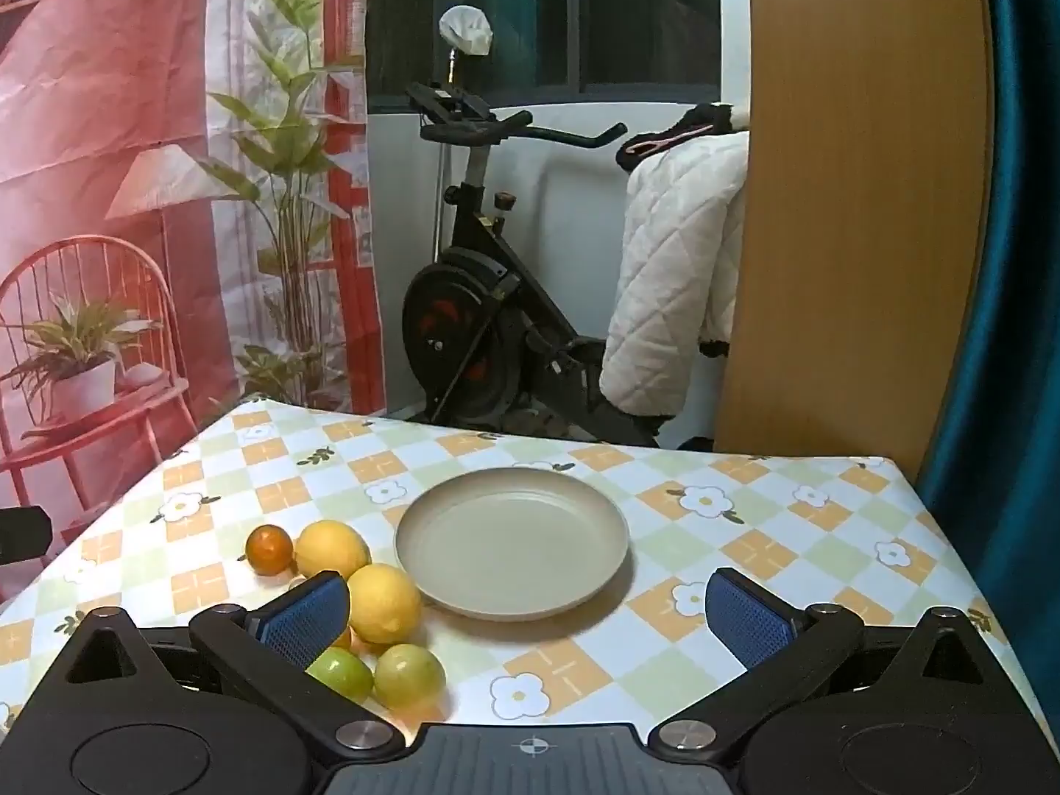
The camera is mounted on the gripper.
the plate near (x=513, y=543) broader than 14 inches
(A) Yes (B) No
(B)
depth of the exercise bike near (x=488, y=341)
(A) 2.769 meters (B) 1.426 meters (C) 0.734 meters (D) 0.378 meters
(B)
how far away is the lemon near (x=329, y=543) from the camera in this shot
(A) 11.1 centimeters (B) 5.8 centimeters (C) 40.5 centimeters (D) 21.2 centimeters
(C)
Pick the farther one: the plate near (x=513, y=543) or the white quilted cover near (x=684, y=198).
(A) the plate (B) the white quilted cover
(B)
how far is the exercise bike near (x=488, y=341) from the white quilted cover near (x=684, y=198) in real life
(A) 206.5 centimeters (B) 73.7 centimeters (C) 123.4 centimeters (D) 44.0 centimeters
(B)
